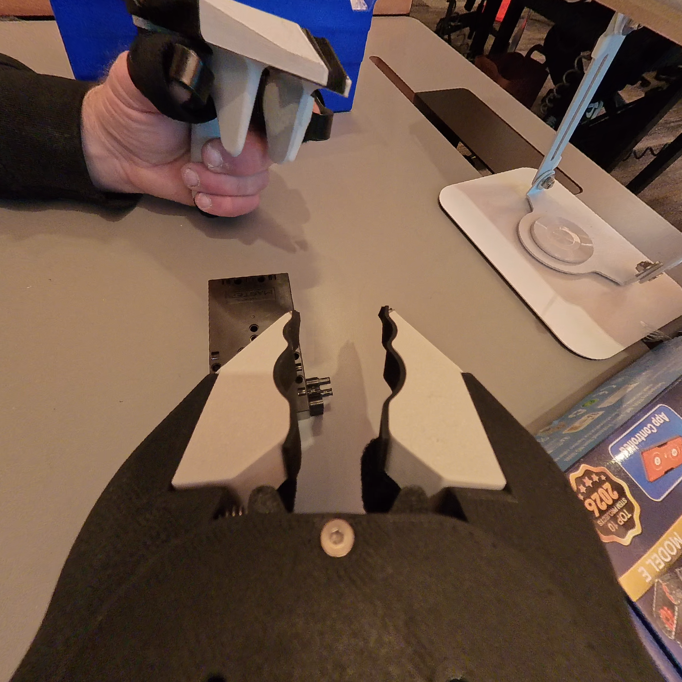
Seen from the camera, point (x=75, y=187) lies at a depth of 9.2in.
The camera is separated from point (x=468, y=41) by 89.5in.
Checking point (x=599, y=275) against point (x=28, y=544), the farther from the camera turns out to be point (x=599, y=275).
